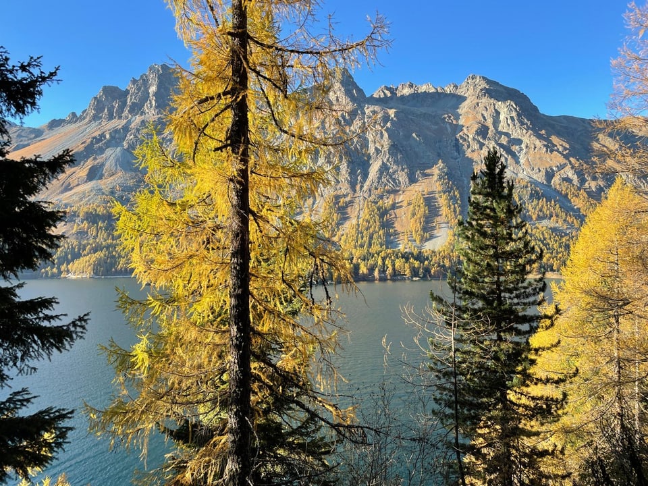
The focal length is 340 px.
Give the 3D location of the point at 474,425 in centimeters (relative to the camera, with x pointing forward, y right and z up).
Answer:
(1131, 501, -609)

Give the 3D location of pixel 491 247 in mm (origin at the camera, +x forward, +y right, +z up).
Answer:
(12156, 6008, -157)

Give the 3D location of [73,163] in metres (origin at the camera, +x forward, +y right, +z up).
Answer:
(6.16, -4.54, 1.44)

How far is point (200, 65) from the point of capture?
3.96 meters

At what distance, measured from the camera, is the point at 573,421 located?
45.7 feet

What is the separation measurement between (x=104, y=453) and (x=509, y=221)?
85.8 ft

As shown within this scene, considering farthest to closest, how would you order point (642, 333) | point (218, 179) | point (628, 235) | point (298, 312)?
point (642, 333) → point (628, 235) → point (298, 312) → point (218, 179)

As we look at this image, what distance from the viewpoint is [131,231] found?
4340 mm

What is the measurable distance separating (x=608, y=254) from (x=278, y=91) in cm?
1250

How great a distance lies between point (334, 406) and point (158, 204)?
135 inches

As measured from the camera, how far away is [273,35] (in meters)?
4.38

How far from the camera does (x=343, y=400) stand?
24781 millimetres

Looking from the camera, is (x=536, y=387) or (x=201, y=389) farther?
(x=536, y=387)

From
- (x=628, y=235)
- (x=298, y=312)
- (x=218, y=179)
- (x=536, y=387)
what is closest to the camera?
(x=218, y=179)

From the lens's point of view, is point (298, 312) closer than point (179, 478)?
No

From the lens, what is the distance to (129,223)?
439cm

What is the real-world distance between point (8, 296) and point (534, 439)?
56.8ft

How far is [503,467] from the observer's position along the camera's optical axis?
8.58 metres

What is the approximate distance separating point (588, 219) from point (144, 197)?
21.5m

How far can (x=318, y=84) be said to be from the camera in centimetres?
436

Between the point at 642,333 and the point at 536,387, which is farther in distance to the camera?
the point at 536,387

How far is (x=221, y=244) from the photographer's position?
14.5ft

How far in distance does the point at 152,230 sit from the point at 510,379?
11.8 m
